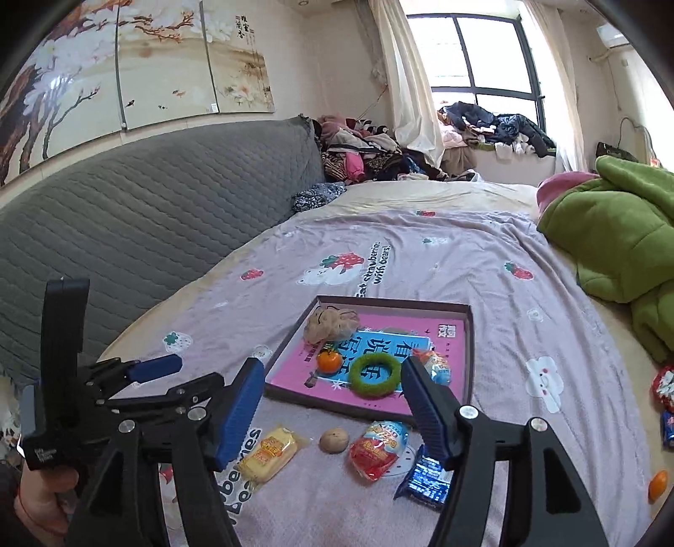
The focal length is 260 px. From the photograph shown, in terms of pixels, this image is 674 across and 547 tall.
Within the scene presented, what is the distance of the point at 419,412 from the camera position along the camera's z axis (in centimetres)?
9.5

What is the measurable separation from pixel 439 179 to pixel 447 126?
31.95 inches

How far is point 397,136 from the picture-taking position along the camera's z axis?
1991mm

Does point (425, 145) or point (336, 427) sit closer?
point (336, 427)

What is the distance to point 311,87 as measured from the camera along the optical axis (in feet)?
6.222

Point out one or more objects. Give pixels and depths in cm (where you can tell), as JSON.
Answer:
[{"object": "loose orange", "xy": [658, 485]}, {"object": "walnut", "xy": [334, 440], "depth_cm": 26.6}, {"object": "green blanket", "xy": [619, 236]}]

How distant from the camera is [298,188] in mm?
1428

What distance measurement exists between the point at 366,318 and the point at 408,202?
84.0 centimetres

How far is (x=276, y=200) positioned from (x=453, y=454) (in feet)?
4.443

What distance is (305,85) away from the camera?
1.801 meters

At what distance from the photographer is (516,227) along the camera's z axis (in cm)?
64.8

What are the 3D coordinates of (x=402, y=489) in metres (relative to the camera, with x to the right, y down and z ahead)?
(0.070, 0.200, 0.202)

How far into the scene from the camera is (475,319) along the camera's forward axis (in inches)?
16.27

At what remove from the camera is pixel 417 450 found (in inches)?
9.91

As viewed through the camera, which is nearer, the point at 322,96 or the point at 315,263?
the point at 315,263

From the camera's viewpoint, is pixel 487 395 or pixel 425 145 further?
pixel 425 145

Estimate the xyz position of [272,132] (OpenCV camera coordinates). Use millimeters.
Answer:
(-366, -962, 1287)

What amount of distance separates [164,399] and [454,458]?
6.50 inches
